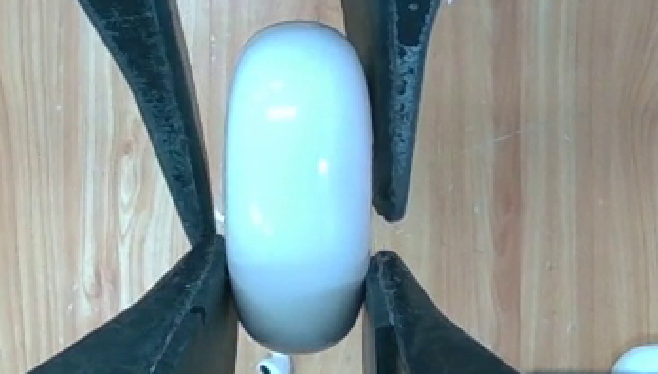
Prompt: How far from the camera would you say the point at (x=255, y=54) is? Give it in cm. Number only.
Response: 12.3

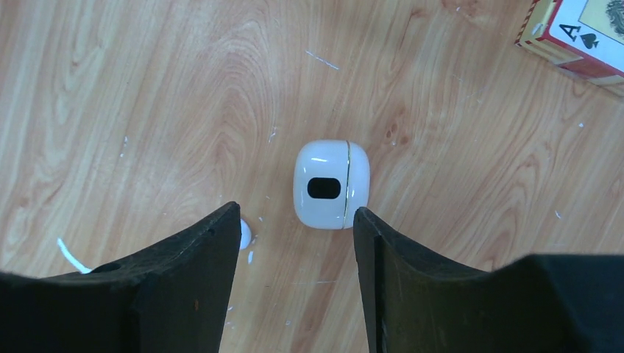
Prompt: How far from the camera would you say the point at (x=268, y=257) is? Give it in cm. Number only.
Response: 20.7

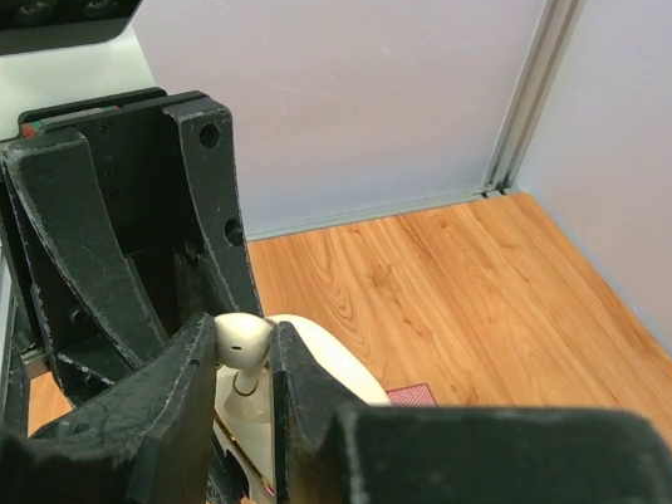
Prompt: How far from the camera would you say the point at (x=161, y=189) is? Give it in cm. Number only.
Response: 17.7

